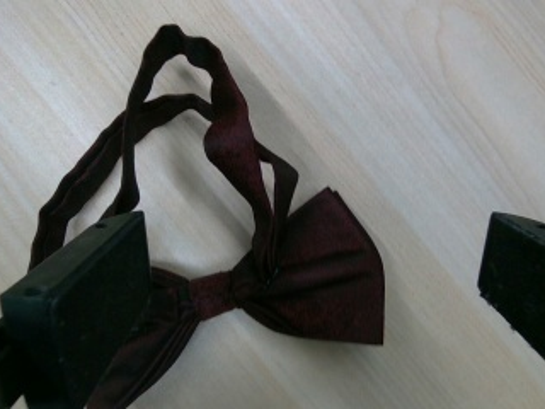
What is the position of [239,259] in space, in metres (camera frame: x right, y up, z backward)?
(-0.013, -0.022, -0.150)

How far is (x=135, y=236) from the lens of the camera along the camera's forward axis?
0.087 meters

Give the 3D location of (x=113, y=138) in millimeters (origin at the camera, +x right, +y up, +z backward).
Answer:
(-64, 26, -149)

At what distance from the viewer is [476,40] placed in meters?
0.150

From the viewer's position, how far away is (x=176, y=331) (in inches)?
5.50

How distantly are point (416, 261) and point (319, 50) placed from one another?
0.311 ft

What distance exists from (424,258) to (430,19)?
3.87 inches

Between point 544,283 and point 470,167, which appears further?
point 470,167

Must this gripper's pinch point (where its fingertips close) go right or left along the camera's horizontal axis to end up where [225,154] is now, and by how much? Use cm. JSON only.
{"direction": "left", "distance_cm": 2.5}

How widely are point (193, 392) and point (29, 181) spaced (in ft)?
0.353

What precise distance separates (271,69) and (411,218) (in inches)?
3.29

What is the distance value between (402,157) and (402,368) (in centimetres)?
8.6

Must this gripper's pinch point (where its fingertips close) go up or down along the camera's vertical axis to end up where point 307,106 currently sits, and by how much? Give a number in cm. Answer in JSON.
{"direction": "up", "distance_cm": 4.6}

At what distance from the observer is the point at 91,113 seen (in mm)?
151

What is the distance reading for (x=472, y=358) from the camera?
15.0 centimetres

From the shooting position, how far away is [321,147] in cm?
15.0

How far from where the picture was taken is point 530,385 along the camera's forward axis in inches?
5.89

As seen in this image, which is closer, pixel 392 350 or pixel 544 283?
pixel 544 283

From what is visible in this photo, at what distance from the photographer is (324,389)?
150 millimetres

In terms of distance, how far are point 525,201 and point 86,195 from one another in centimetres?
18.0

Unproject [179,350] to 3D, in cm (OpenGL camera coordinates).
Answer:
(-3.6, -5.6, -14.4)

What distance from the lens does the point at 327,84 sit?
150 mm

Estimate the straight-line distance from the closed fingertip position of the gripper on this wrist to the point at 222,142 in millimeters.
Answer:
36

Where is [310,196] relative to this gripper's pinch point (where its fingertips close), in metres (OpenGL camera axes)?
(0.004, 0.010, -0.038)
